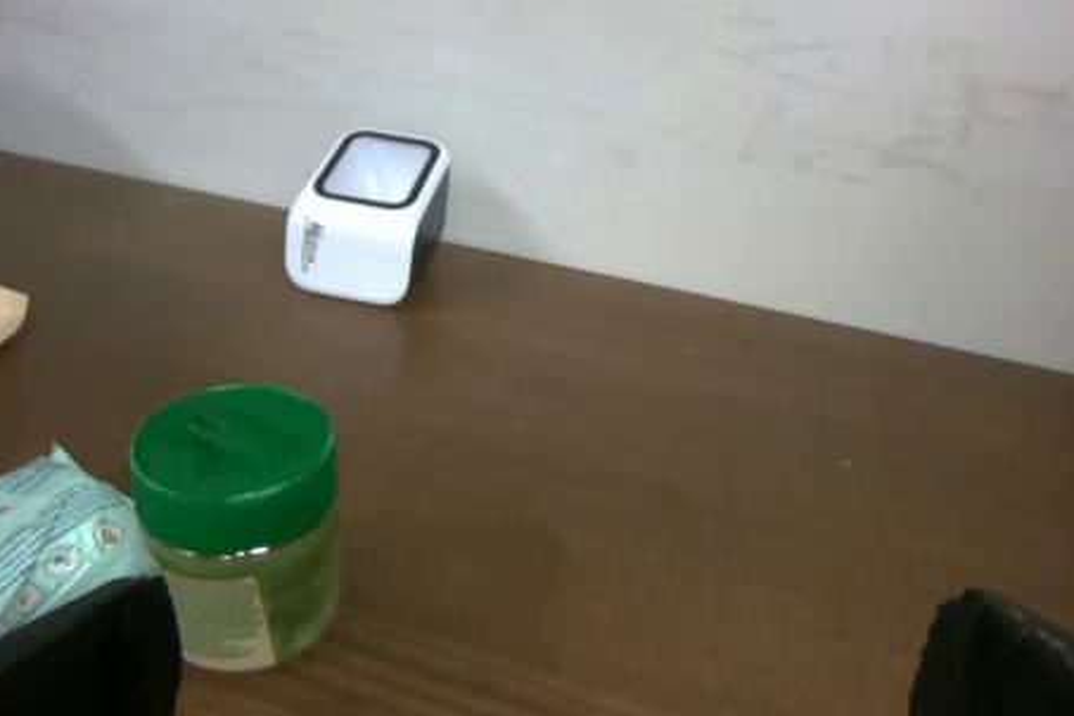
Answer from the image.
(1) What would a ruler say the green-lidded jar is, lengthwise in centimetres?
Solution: Roughly 10.0 centimetres.
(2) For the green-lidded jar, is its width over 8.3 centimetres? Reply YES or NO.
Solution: NO
